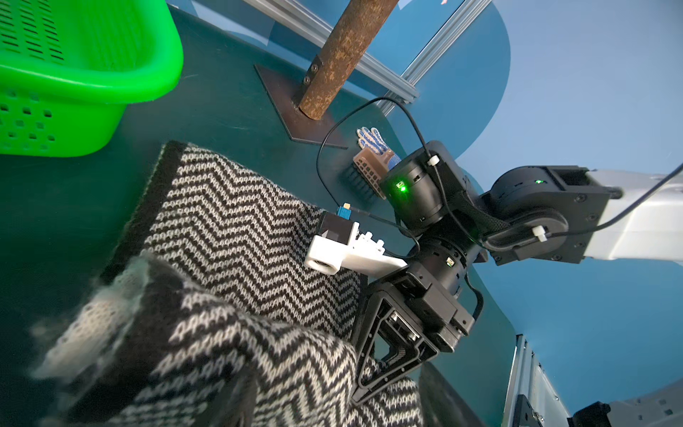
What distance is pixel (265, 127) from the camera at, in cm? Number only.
31.8
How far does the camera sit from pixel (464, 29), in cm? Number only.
59.4
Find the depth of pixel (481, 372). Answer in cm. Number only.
39.7
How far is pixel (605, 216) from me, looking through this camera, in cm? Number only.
17.9
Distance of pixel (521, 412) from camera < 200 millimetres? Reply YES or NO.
NO
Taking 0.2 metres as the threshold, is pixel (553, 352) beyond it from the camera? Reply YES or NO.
YES
